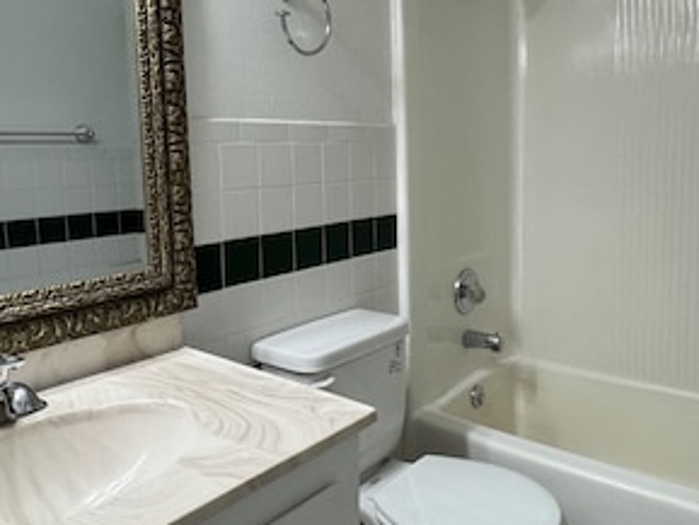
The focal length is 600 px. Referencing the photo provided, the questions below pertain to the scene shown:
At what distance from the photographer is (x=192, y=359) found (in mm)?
1265

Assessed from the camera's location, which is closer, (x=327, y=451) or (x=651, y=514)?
(x=327, y=451)

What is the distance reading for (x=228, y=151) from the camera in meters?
1.35

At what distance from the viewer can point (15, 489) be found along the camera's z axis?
1002 millimetres

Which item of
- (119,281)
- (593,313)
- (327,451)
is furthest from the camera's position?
(593,313)

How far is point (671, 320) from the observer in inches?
80.9

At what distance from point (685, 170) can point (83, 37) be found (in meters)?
1.83

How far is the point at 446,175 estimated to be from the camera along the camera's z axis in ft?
6.61

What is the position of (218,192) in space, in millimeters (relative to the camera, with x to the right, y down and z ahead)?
(-282, -167, 1351)

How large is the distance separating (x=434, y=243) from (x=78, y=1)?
1.24m

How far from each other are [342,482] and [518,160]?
169 cm

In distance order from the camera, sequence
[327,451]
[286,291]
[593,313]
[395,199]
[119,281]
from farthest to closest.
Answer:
[593,313] > [395,199] > [286,291] > [119,281] > [327,451]

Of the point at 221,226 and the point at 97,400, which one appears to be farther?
the point at 221,226

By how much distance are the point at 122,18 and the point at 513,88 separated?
1580 mm

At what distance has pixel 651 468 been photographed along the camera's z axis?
2.11 m

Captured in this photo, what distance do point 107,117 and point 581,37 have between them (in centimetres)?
169

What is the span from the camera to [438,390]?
2054mm

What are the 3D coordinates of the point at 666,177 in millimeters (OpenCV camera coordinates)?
(1102, -303, 1975)

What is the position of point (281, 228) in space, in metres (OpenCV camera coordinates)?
(-0.16, -0.10, 1.49)

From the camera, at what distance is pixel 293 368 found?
1402 mm

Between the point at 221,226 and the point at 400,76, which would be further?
the point at 400,76

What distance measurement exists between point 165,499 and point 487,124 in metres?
1.78

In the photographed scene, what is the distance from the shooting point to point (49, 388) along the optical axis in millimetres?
1144
